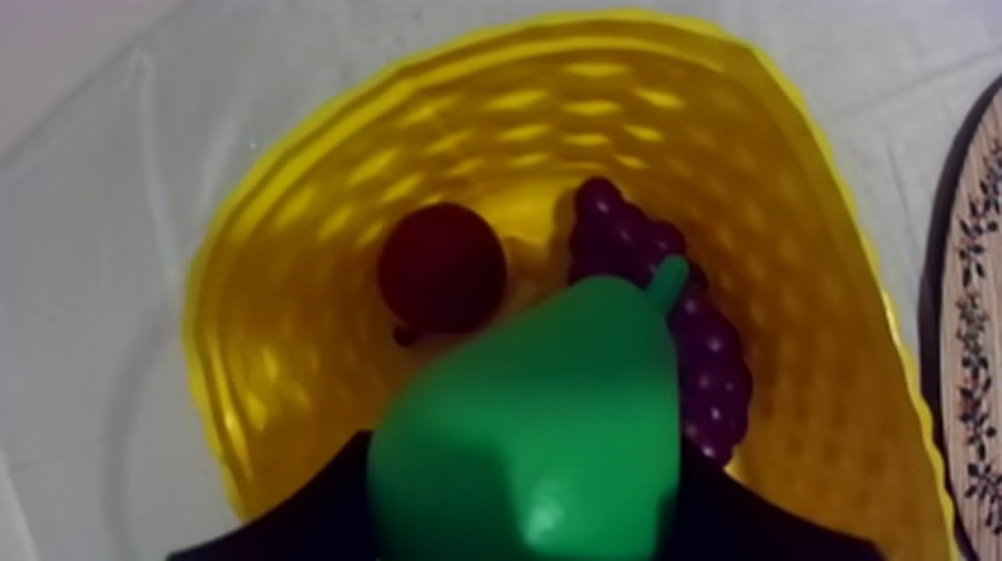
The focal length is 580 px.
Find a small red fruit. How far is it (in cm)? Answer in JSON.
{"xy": [440, 269], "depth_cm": 21.5}
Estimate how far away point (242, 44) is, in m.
0.283
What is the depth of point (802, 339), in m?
0.172
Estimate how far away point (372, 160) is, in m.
0.186
